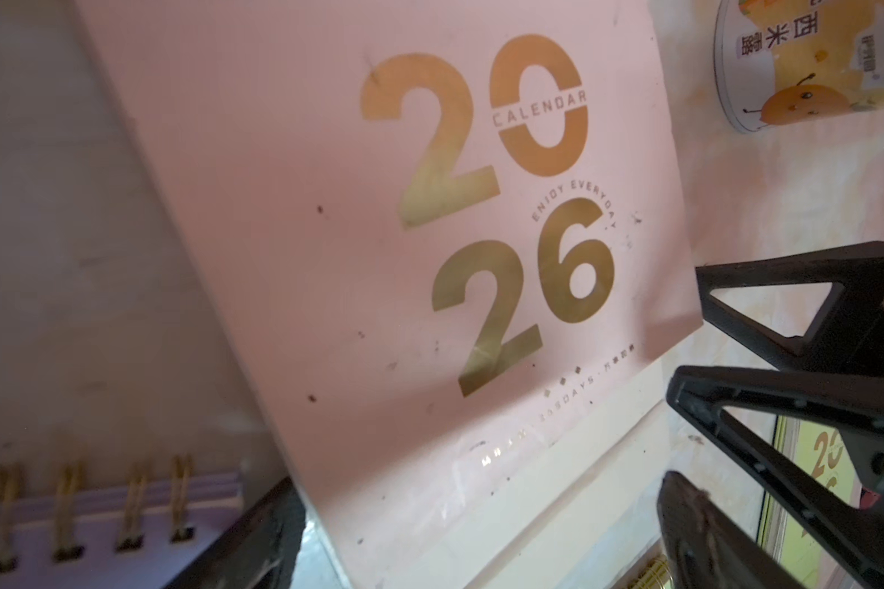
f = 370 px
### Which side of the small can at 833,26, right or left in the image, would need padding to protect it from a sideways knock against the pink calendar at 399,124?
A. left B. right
A

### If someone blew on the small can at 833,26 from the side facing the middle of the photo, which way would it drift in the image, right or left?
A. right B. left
A

